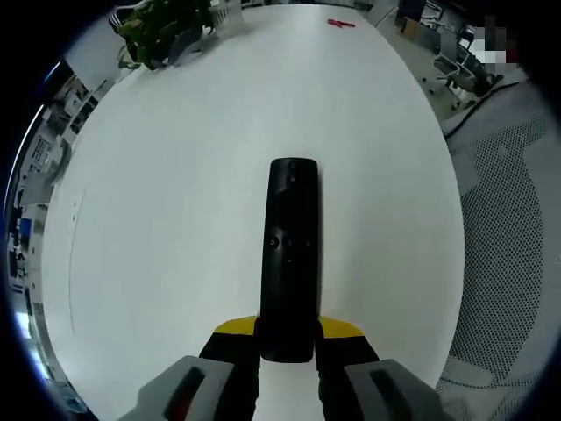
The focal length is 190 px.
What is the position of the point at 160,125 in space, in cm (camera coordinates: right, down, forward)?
(-18.5, -14.2, 18.8)

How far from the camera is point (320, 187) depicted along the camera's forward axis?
151 mm

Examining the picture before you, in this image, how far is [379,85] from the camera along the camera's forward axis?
18.7cm

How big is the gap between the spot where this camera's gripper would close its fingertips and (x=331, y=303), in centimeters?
3.5

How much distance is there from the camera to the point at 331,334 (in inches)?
3.20

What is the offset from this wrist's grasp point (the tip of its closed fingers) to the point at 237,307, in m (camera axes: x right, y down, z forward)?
(-0.038, 0.014, 0.006)

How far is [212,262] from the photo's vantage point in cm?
14.0

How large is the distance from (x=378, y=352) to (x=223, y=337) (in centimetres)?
12.3

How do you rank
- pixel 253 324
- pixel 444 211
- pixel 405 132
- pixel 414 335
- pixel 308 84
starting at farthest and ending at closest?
pixel 308 84, pixel 405 132, pixel 444 211, pixel 414 335, pixel 253 324

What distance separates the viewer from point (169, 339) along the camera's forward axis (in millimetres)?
123

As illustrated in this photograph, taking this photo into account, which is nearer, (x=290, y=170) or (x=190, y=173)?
(x=290, y=170)

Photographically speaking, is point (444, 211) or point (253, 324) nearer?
point (253, 324)

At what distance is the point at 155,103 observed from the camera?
0.21 m

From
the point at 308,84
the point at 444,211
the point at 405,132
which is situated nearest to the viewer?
the point at 444,211

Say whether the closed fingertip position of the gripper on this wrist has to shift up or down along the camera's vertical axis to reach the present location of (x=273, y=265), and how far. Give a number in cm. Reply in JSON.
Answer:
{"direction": "up", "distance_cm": 2.6}

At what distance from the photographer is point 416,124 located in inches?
6.52

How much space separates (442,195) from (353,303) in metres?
0.14

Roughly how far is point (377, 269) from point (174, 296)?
0.17m

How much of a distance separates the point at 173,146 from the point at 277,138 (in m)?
0.13

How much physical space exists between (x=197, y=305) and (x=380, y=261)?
0.15 metres

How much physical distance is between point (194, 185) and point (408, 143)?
22.8cm

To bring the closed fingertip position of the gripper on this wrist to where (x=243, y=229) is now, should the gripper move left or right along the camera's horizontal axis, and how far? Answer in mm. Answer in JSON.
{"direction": "left", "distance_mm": 35}

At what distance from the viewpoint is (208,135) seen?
0.568 feet

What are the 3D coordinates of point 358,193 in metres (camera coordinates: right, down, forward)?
(0.058, -0.027, 0.148)

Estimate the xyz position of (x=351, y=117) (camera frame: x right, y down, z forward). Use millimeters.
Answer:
(67, -117, 170)

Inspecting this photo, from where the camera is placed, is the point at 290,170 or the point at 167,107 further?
the point at 167,107

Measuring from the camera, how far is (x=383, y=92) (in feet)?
0.60
